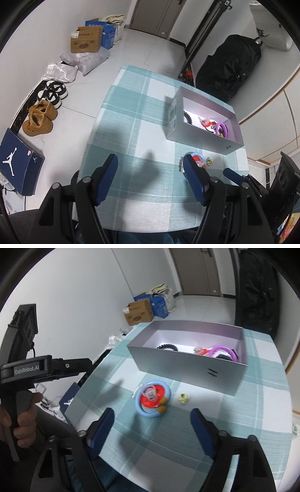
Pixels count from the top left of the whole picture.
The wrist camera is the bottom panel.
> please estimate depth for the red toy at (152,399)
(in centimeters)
16.2
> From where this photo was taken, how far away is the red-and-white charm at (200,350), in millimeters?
199
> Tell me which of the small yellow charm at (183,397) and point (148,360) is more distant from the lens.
point (148,360)
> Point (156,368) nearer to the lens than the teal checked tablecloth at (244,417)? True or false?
false
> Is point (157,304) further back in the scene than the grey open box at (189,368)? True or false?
true
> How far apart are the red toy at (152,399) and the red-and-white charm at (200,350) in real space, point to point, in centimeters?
12.5
